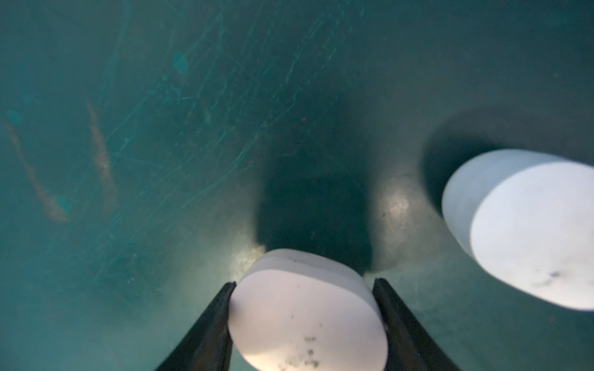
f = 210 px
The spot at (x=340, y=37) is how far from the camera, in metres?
0.076

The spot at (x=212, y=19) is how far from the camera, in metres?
0.080

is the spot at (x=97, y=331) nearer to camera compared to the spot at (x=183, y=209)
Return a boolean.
false

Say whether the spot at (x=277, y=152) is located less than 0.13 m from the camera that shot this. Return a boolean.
true

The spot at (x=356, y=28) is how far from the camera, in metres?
0.075

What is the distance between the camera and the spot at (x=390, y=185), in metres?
0.092

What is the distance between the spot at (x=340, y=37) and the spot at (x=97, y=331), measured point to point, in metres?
0.223

